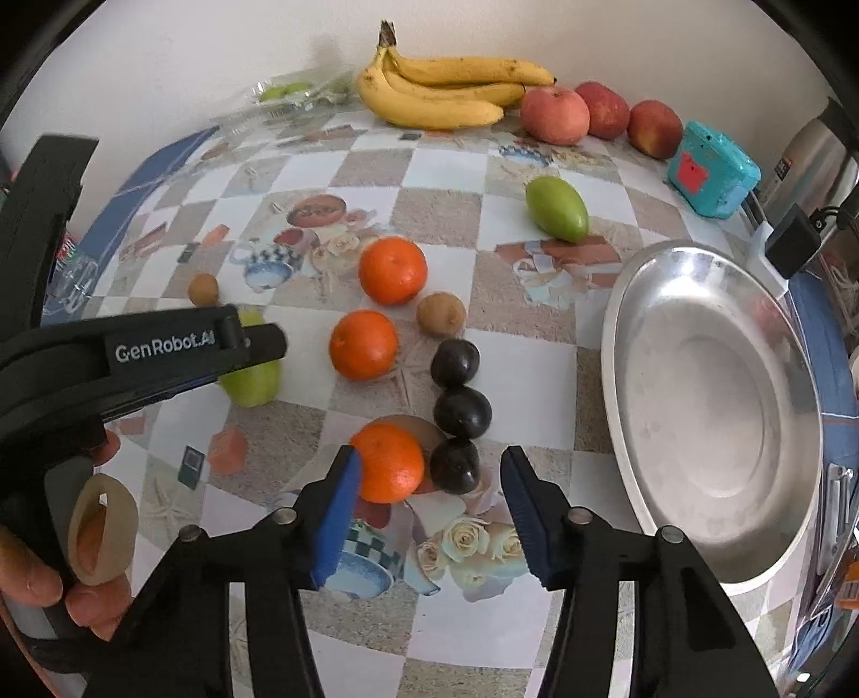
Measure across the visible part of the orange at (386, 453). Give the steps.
Real size: about 3.6 cm
Opposite edges: (382, 423), (395, 502)
Size in the image = sqrt((395 - 382)^2 + (502 - 423)^2) = 80 px
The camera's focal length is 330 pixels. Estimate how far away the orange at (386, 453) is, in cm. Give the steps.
Distance from the camera = focal length * real size / size in the image = 330 * 3.6 / 80 = 14.8 cm
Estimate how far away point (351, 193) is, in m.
0.24
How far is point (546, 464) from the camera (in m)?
0.16
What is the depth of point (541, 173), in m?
0.24
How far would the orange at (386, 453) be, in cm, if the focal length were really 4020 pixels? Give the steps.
Distance from the camera = focal length * real size / size in the image = 4020 * 3.6 / 80 = 180.9 cm
